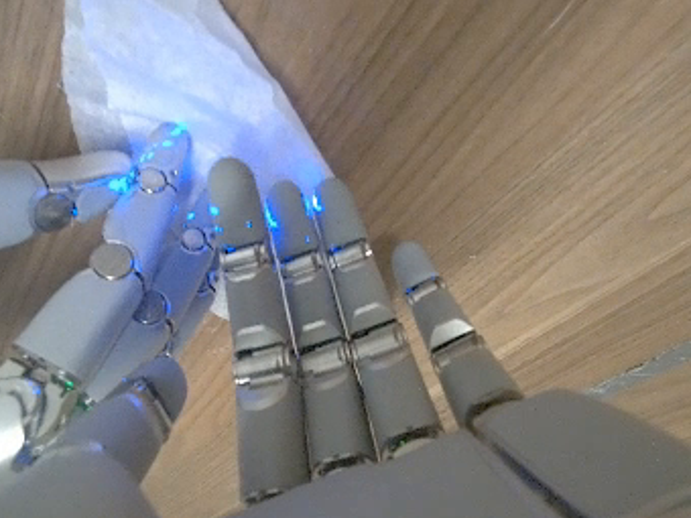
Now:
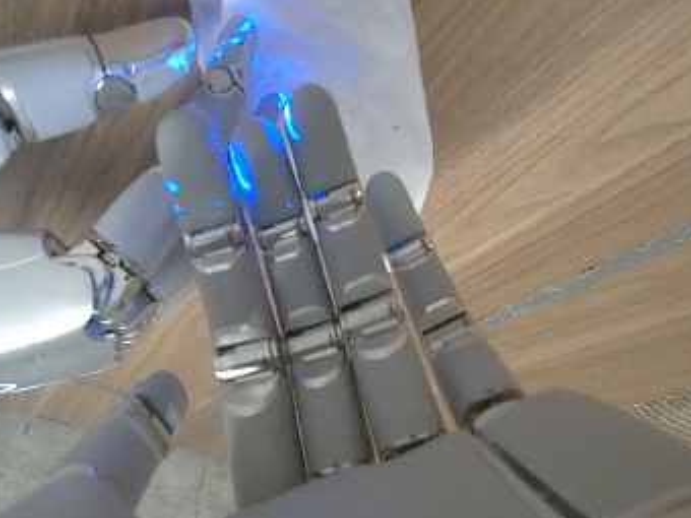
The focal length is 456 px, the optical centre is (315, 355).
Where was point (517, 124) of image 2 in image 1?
[554, 201]
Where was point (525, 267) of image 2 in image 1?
[561, 365]
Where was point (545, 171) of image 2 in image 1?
[586, 254]
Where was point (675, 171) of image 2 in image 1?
out of view
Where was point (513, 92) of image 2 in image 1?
[550, 163]
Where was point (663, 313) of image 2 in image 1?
out of view
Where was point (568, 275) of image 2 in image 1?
[610, 374]
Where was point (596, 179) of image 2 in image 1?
[644, 262]
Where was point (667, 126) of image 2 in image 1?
out of view
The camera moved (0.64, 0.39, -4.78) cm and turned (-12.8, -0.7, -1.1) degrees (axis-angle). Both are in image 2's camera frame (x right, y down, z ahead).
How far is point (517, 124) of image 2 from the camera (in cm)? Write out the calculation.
In image 1: (554, 201)
Lens distortion: small, but non-square pixels can throw off triangulation
Depth ≈ 22.0 cm
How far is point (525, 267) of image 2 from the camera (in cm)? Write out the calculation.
In image 1: (561, 365)
Lens distortion: small
Without the rotation = (561, 365) rotated by (12.8, 0.7, 1.1) degrees = (574, 267)
Disparity in x = 574 − 525 = 49 px
Pixels from centre = 574 − 315 = 259 px
Depth = (focal length × move right − pixels from centre × move ahead) ÷ disparity = (456 × 0.64 − 259 × (-4.78)) ÷ 49 = (291.84 − (-1238.02)) ÷ 49 = 1529.86 ÷ 49 = 31.2 cm
